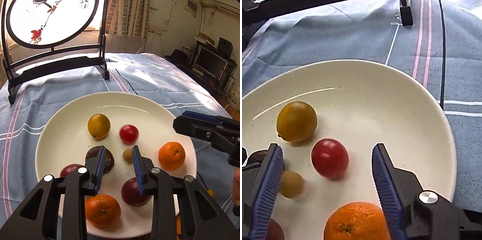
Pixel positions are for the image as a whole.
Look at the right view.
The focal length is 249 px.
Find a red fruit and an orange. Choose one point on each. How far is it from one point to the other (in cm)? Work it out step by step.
Red fruit: pixel (330, 158), depth ~ 19.1 cm
Orange: pixel (358, 234), depth ~ 12.6 cm
Gap in the image plane ~ 3.4 cm
Depth gap = 19.1 - 12.6 = 6.5 cm
Total distance = sqrt(gap in the image plane**2 + depth gap**2) = sqrt(3.4**2 + 6.5**2) = 7.3 cm
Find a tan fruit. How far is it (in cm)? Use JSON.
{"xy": [292, 184], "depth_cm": 19.2}
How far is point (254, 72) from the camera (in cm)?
38.5
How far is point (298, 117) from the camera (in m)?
0.23
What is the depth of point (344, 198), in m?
0.19
